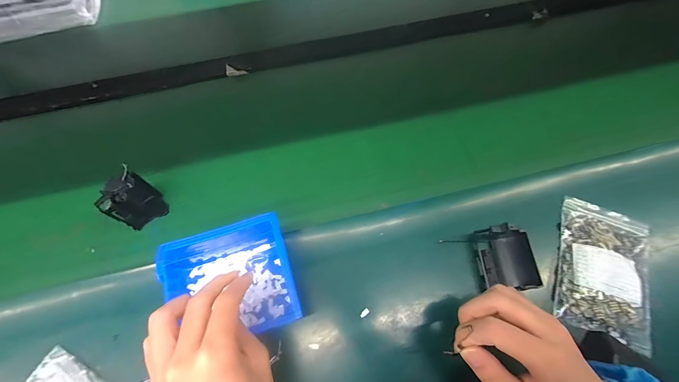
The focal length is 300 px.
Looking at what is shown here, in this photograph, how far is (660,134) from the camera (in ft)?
2.46

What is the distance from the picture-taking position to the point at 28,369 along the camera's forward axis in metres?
0.31

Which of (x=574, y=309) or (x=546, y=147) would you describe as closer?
(x=574, y=309)

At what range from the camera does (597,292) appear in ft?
1.07

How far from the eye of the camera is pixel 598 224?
0.37 m

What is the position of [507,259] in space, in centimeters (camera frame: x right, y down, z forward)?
(19.4, 7.9, 34.5)

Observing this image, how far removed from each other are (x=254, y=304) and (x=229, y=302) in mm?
106

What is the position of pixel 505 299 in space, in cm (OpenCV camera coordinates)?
(13.8, 9.1, 24.9)

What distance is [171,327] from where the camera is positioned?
0.22 m

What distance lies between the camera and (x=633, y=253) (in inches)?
13.84

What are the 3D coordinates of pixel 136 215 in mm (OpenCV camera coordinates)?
(-261, 31, 379)

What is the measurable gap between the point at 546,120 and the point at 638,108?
31.2 cm

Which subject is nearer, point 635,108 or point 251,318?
point 251,318

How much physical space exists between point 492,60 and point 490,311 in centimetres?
67.2

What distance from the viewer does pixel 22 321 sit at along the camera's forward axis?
1.058 feet

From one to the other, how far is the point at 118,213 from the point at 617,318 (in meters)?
0.58

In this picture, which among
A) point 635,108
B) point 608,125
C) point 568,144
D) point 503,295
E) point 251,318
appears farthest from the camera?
point 568,144

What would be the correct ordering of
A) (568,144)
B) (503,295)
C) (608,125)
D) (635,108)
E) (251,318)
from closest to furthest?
(503,295) < (251,318) < (635,108) < (608,125) < (568,144)

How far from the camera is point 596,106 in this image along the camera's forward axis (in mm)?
842

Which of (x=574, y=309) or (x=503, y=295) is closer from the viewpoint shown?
(x=503, y=295)

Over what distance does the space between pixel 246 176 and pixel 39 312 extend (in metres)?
0.28

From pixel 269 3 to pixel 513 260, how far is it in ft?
3.36

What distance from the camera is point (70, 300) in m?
0.33
